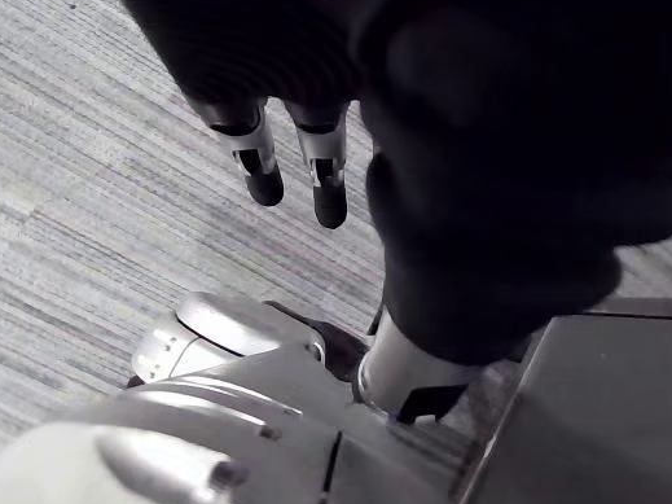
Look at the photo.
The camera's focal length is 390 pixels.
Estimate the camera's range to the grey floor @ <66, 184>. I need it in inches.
21.4 inches
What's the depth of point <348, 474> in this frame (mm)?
112 millimetres
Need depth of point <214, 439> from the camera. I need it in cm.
10.3 centimetres
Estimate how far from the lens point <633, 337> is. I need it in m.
0.254 metres
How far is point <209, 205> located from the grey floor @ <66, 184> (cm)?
17.1 centimetres
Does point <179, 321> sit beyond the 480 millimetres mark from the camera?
nope
